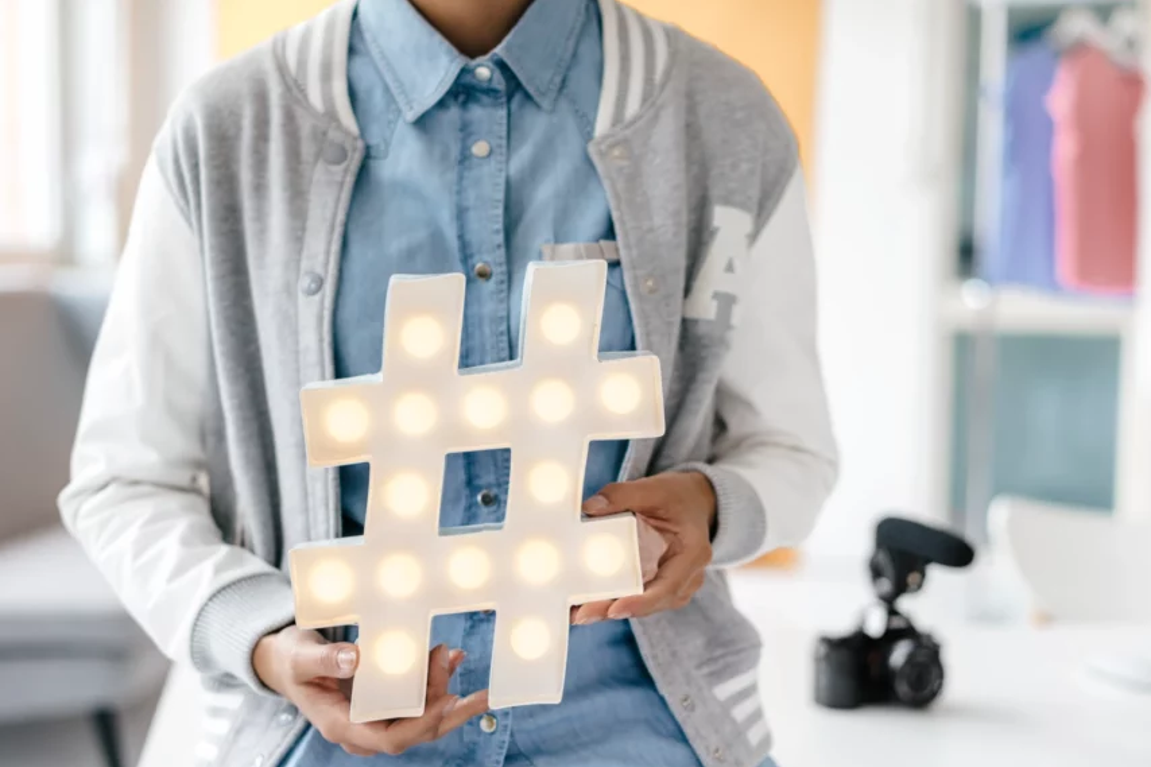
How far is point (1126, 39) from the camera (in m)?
3.842
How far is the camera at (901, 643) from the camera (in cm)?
144.0
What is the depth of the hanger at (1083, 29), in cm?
387.7
